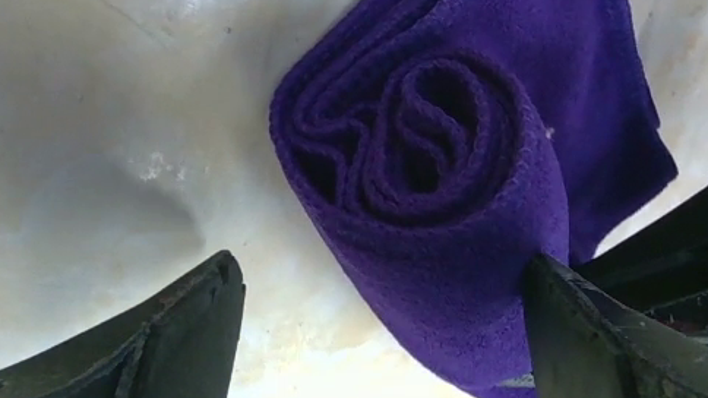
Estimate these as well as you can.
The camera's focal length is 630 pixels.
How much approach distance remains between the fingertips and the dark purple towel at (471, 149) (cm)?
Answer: 1.7 cm
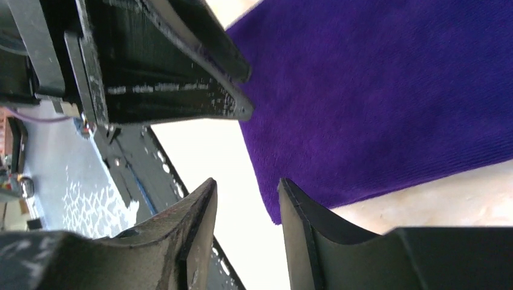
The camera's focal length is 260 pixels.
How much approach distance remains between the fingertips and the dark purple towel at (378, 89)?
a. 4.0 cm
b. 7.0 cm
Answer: a
